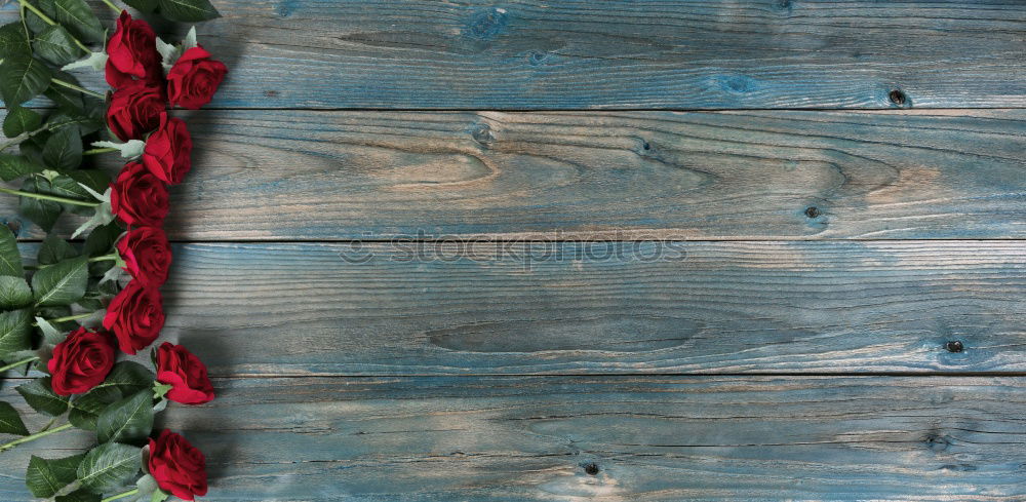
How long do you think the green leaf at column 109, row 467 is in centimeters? Roughly 6.6 cm
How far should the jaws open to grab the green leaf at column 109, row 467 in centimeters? Roughly 4.5 cm
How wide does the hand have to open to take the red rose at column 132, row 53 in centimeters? Roughly 5.3 cm
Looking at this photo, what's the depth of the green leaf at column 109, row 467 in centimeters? Roughly 77.8 cm
